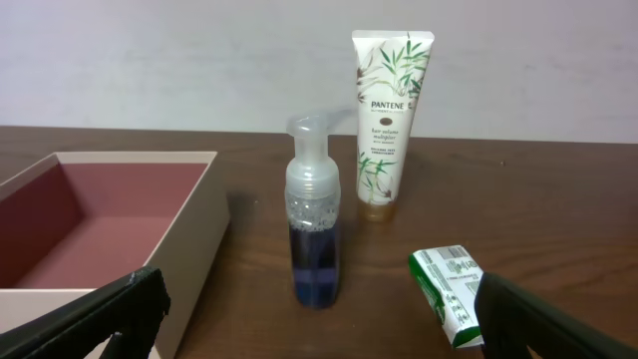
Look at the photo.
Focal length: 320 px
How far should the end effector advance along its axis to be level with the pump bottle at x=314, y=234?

Approx. 13.0 centimetres

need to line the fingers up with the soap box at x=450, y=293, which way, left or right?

Right

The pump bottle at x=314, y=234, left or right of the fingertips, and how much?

Left by 0.2 centimetres

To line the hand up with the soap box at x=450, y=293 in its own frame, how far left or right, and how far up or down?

Right by 10.9 centimetres and down by 12.5 centimetres

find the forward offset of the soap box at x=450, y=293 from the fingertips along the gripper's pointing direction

Approx. 13.0 centimetres

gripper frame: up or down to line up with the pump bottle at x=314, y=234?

Down

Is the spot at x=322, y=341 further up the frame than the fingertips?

No

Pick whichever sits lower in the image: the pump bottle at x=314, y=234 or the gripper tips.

The gripper tips

